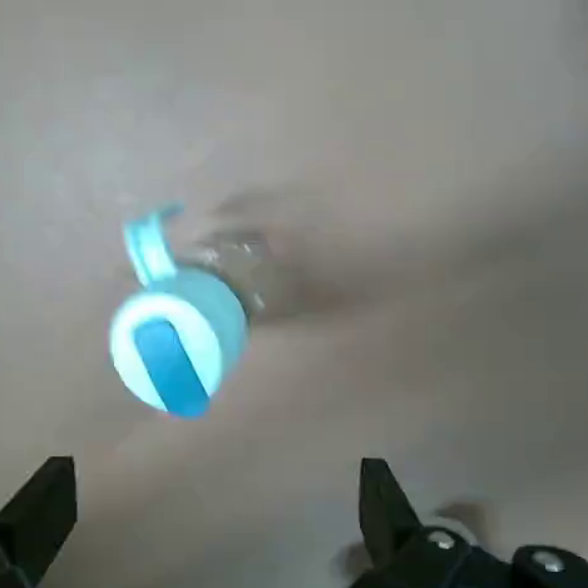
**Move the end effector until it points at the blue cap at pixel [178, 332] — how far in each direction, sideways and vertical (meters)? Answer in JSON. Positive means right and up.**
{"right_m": -0.025, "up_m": 0.029}

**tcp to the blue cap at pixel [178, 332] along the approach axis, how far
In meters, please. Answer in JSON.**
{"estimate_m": 0.079}

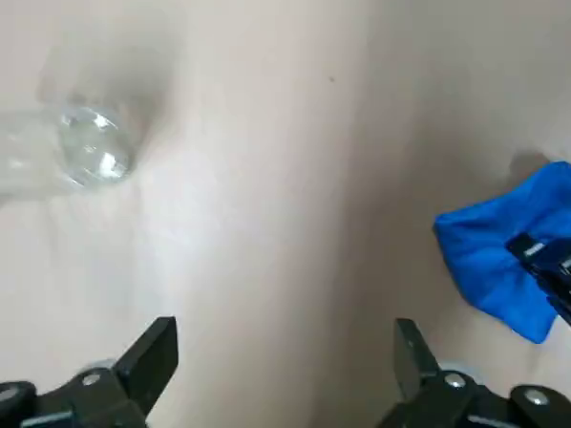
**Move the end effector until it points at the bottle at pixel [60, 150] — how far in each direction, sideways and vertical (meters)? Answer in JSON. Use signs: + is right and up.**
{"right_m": -0.236, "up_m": 0.077}

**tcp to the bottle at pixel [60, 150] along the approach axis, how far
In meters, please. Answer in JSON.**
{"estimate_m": 0.211}

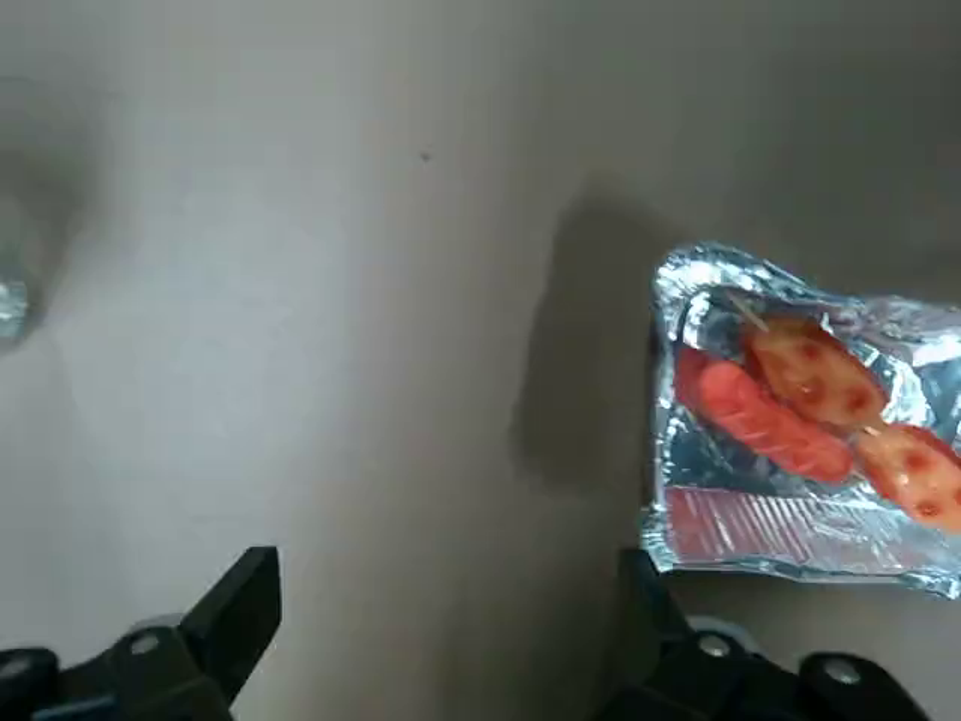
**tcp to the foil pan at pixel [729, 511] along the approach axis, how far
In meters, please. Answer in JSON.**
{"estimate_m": 0.160}

